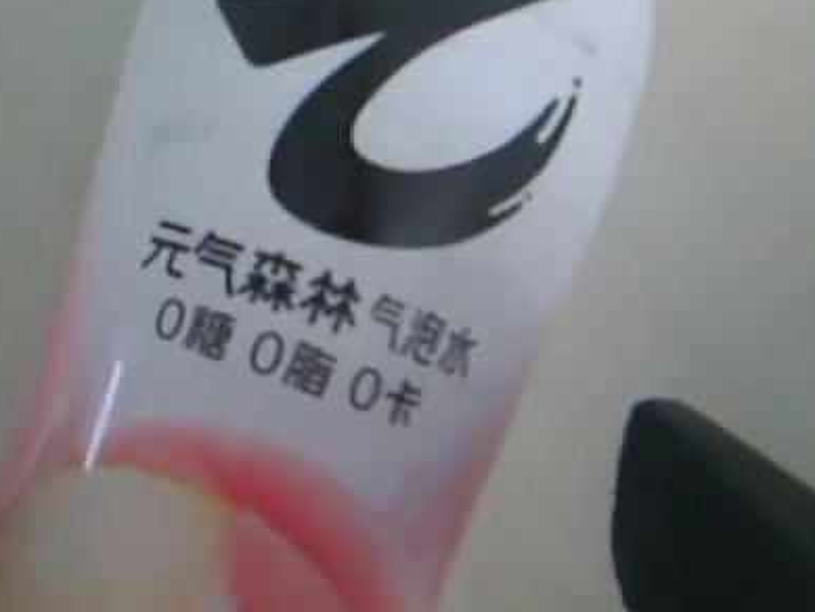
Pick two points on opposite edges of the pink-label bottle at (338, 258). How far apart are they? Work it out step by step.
True span ≈ 5.6 cm
Endpoints: (97, 170), (544, 333)
Span in the image = √((544 − 97)² + (333 − 170)²) = 476 px
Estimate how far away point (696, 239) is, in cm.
16.9
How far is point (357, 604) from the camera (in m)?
0.106
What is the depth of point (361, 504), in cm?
10.7
